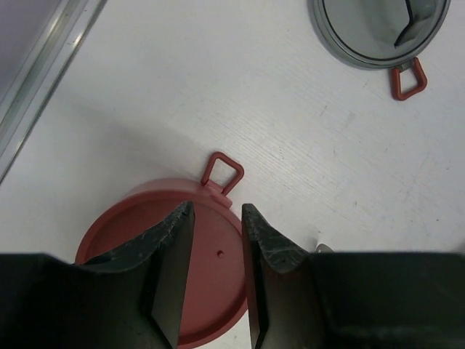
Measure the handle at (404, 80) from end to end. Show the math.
Physical span ≈ 3.7 cm
Edges: (391, 87), (423, 72)
Apparent span = √((423 − 391)² + (87 − 72)²) = 35 px
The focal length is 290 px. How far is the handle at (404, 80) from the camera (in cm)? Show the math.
Distance from the camera = focal length × physical span ÷ apparent span = 290 × 3.7 ÷ 35 = 30.7 cm
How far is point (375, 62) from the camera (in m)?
0.283
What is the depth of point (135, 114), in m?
0.274
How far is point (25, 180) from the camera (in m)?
0.271
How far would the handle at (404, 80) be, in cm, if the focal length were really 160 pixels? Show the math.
Distance from the camera = focal length × physical span ÷ apparent span = 160 × 3.7 ÷ 35 = 16.9 cm
